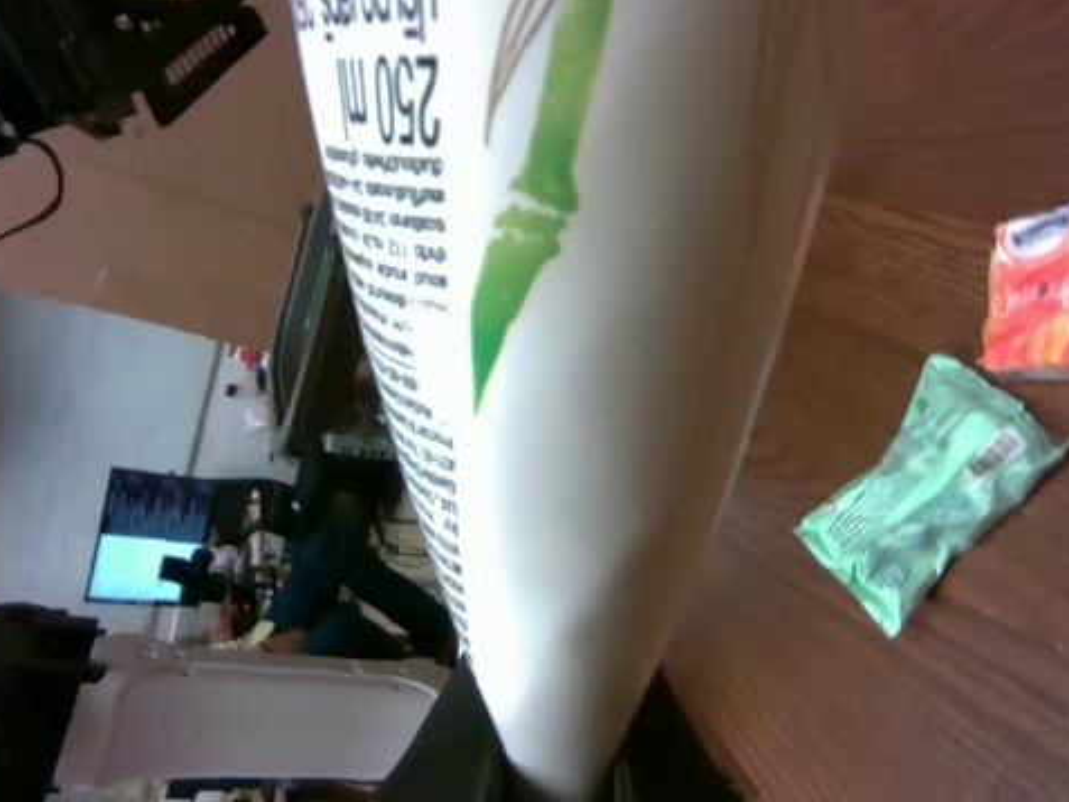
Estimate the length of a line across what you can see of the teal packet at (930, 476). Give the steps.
Physical size ≈ 12.4 cm
Edge pixels: (836, 576), (1009, 394)
Size in the image = √((1009 - 836)² + (576 - 394)²) = 251 px
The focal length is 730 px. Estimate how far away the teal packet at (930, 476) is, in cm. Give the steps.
Distance = focal length × physical size / size in the image = 730 × 12.4 / 251 = 36.1 cm
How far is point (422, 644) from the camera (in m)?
2.05
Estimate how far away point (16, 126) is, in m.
0.31
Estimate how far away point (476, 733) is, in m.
0.06
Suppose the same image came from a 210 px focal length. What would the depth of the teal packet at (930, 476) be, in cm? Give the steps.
Distance = focal length × physical size / size in the image = 210 × 12.4 / 251 = 10.4 cm
